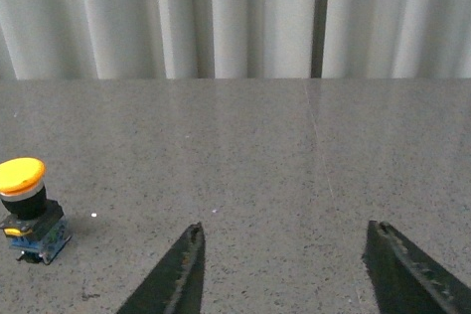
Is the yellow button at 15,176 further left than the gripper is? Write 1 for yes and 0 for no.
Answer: 1
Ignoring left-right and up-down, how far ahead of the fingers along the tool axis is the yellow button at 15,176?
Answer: That'd be 6.0 in.
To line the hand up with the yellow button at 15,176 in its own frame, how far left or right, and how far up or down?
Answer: Shift 6.6 in left and 3.5 in down.
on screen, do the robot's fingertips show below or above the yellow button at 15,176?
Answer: The robot's fingertips appear below the yellow button at 15,176 in the photo.
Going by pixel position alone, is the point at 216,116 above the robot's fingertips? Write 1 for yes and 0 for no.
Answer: 1.
